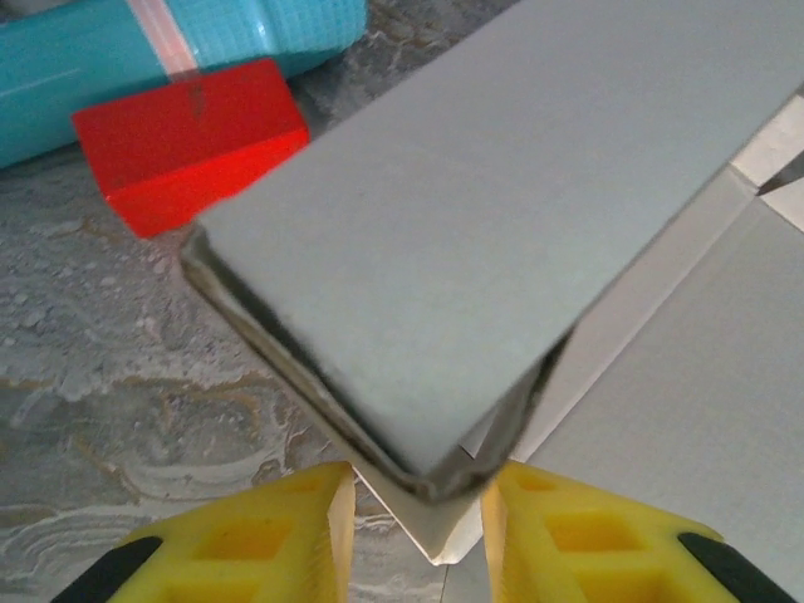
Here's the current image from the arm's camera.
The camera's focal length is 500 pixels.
If the image is read out row by row starting from the top, is the teal tube reached after the red block at column 171, row 150?
No
If the teal tube must leave the photo by the nearest side, which way does it travel, left or right?
Left
After a quarter turn clockwise of the image, which of the red block at column 171, row 150 or the teal tube lies closer to the right edge?
The teal tube
